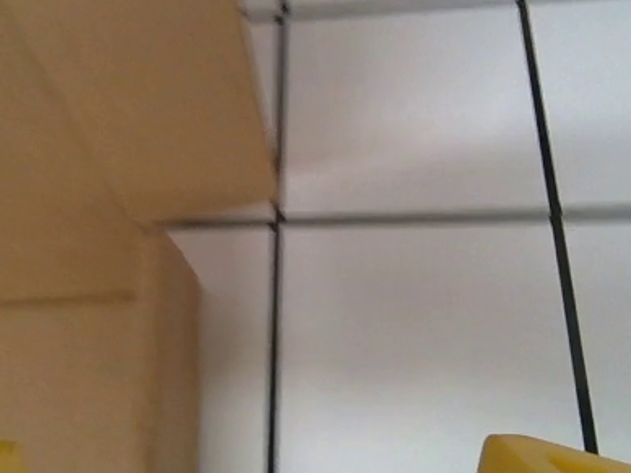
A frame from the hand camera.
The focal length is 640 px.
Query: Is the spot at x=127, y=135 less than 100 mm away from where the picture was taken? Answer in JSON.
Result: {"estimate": false}
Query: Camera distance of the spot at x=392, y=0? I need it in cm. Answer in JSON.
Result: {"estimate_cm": 28.2}
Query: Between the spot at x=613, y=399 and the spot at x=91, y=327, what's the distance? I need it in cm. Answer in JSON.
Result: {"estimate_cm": 17.9}
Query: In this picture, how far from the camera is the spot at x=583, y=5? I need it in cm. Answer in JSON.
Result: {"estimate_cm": 27.4}
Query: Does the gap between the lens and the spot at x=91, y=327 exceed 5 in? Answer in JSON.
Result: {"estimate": true}
